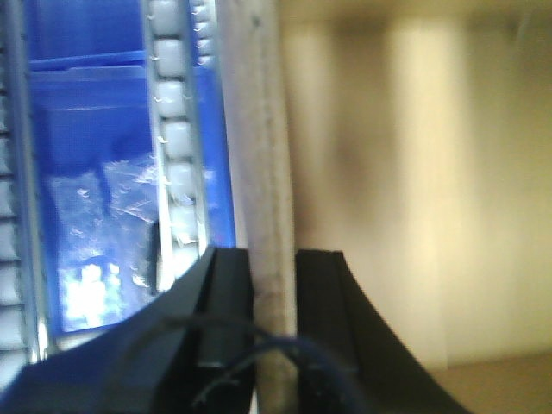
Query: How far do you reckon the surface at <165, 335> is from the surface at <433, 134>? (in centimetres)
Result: ~28.9 cm.
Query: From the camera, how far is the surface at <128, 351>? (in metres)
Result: ~0.068 m.
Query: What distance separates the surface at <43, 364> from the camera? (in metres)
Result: ~0.064 m.
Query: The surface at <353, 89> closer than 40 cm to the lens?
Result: Yes.
